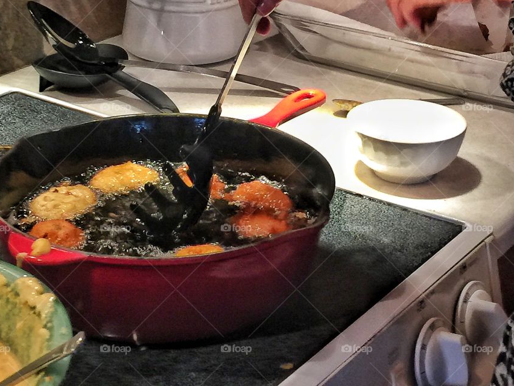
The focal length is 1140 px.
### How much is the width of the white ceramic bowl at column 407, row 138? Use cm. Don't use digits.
ten centimetres

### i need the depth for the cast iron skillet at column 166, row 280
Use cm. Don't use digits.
eighty-three centimetres

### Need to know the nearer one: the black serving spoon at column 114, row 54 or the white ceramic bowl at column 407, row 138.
the white ceramic bowl

